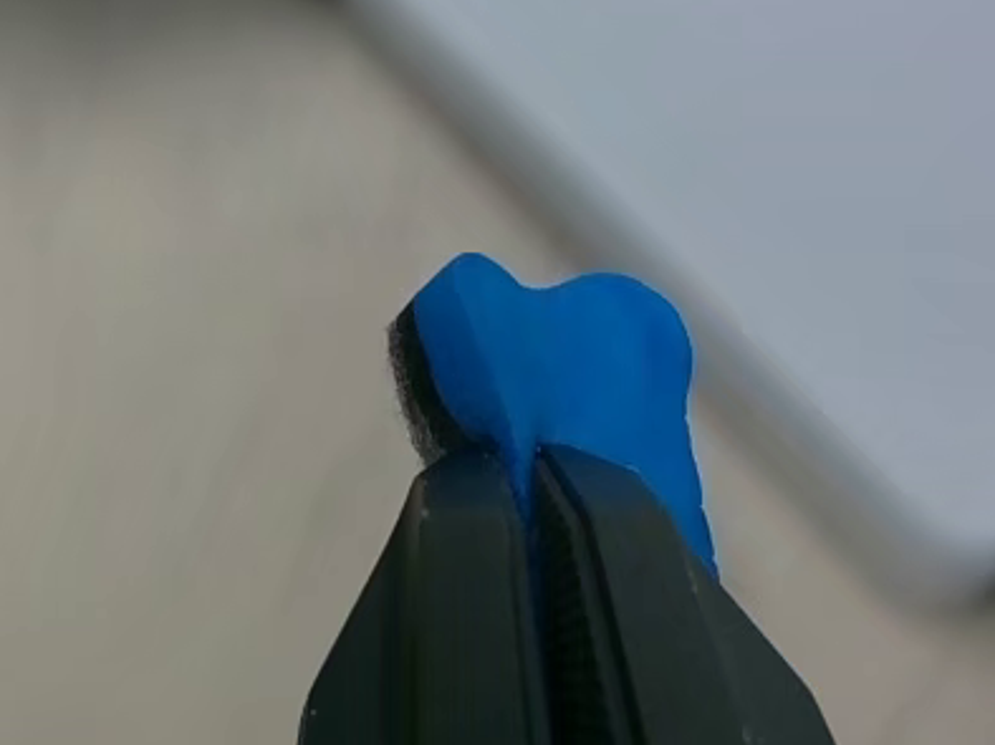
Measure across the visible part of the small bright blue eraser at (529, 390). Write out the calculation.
Actual span ≈ 3.7 cm
Edge pixels: (390, 354), (691, 432)
Apparent span = √((691 − 390)² + (432 − 354)²) = 311 px
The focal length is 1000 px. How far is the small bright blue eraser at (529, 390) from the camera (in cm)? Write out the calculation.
Depth = focal length × actual span / apparent span = 1000 × 3.7 / 311 = 11.9 cm
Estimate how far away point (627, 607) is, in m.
0.069
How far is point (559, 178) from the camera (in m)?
0.194
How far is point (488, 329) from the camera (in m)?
0.109
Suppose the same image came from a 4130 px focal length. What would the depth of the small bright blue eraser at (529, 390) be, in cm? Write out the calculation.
Depth = focal length × actual span / apparent span = 4130 × 3.7 / 311 = 49.1 cm
